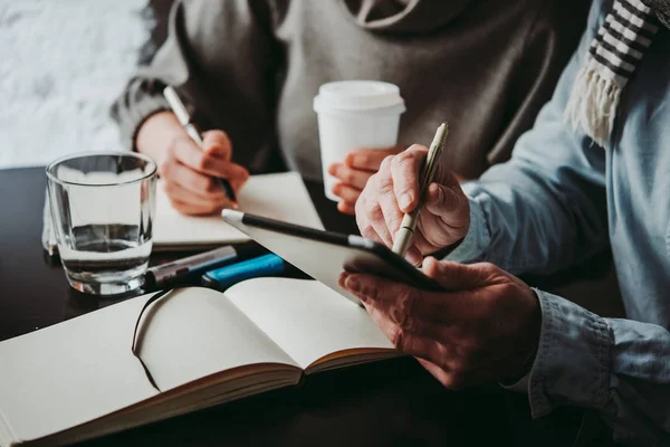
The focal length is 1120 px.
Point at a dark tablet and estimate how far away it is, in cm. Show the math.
Position in the image: (328, 253)
Edge pixels: (223, 219), (442, 288)
Size in pixels = √((442 − 223)² + (288 − 219)²) = 230 px
Real size ≈ 16.3 cm
Depth = focal length × real size ÷ size in pixels = 1120 × 16.3 ÷ 230 = 79.4 cm
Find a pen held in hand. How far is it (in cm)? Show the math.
Position in the image: (423, 186)
Edge pixels: (398, 254), (446, 123)
Size in pixels = √((446 − 398)² + (254 − 123)²) = 140 px
Real size ≈ 11.0 cm
Depth = focal length × real size ÷ size in pixels = 1120 × 11.0 ÷ 140 = 88.0 cm
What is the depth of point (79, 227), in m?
0.977
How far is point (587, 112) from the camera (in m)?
1.053
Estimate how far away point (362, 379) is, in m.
0.875
